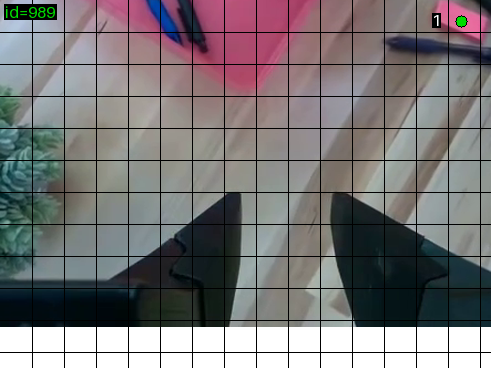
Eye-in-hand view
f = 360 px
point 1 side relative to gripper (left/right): Right
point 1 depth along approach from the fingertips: 233 mm
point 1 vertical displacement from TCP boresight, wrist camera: Up 54 mm
